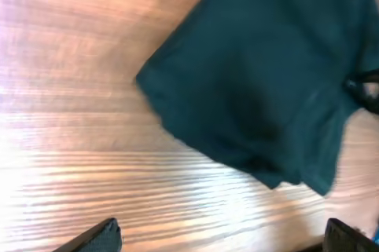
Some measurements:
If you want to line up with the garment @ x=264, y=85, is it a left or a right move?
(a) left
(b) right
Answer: b
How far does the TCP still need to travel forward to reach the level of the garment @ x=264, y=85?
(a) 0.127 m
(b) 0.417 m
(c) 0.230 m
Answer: c
